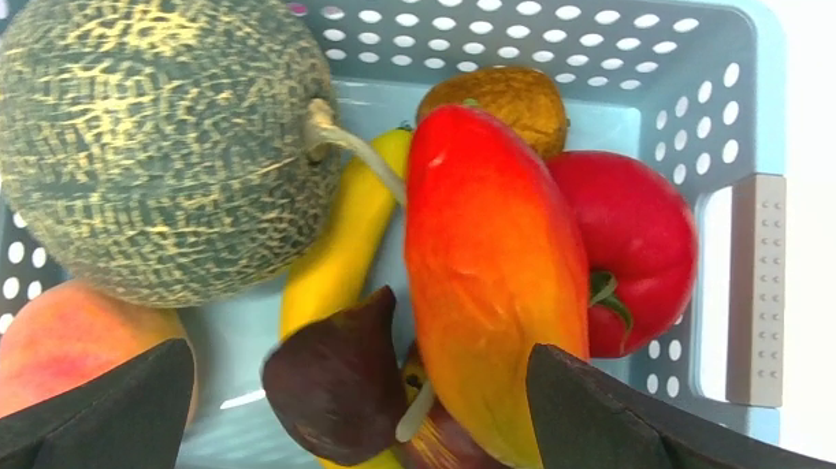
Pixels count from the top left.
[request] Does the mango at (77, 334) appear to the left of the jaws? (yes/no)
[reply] yes
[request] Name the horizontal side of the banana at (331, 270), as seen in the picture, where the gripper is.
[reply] right
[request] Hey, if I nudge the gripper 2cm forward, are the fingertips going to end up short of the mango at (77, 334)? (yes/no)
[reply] yes
